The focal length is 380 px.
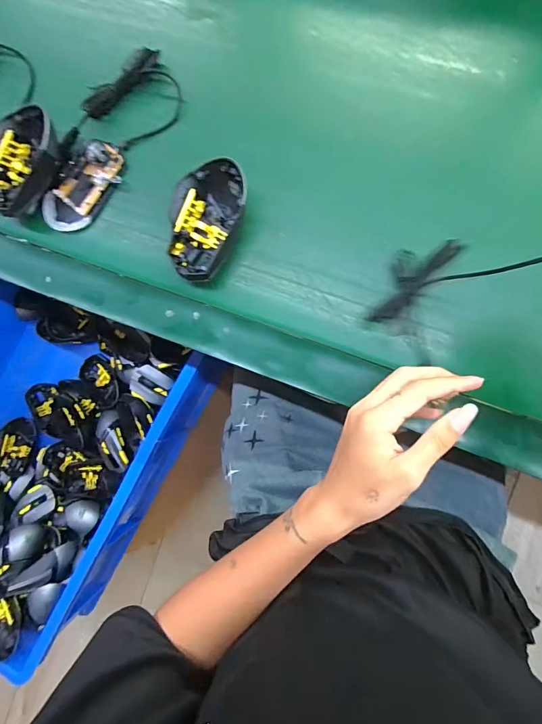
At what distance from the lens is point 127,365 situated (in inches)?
26.37

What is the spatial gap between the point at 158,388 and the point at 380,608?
0.479 metres

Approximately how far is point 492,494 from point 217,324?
405 millimetres

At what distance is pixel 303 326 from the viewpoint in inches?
15.64

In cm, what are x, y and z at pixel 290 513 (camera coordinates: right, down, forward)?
(1.7, 12.8, 31.8)

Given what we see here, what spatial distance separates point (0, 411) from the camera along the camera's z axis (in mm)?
823

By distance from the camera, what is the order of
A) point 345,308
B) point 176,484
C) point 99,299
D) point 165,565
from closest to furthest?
point 345,308, point 99,299, point 176,484, point 165,565

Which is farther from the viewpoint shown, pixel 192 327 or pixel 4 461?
pixel 4 461

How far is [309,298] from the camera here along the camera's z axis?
1.300 feet

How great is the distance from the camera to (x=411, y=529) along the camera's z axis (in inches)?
15.48

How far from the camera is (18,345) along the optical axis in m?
0.797

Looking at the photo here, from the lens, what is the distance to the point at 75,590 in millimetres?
601

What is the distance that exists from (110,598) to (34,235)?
104.0 cm

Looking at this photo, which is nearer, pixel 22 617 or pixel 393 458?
pixel 393 458

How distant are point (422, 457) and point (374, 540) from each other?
15.5cm

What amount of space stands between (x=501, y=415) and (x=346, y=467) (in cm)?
19.7

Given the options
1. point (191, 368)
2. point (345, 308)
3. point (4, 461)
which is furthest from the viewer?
point (4, 461)

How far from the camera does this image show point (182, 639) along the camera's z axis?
1.030ft

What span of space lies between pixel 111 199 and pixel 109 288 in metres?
0.102

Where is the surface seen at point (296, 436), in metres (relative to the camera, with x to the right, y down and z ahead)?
(0.034, 0.099, 0.503)

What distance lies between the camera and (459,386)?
27.4cm

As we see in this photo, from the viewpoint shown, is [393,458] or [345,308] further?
[345,308]

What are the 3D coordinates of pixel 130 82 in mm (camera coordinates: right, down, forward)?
(-155, -308, 415)
